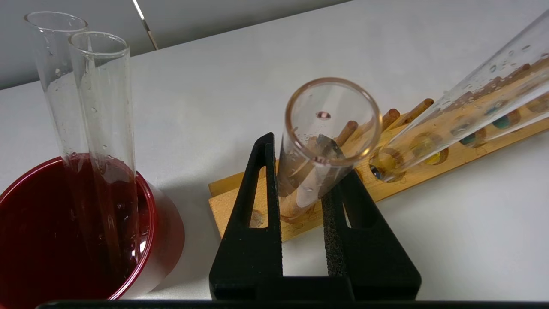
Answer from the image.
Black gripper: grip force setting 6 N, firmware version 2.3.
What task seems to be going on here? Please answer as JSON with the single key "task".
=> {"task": "moving clear tubes between a red container and a wooden rack"}
How far into the scene is the dark red cup at pixel (x=78, y=241), counting from the camera (inches)?
=> 6.7
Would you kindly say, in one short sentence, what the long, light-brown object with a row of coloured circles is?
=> It is a wooden rack with pegs.
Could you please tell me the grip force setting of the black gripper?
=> 6 N
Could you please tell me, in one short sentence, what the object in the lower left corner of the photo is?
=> It is a dark red, round, cup-like container.
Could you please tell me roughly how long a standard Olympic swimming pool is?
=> 50 metres
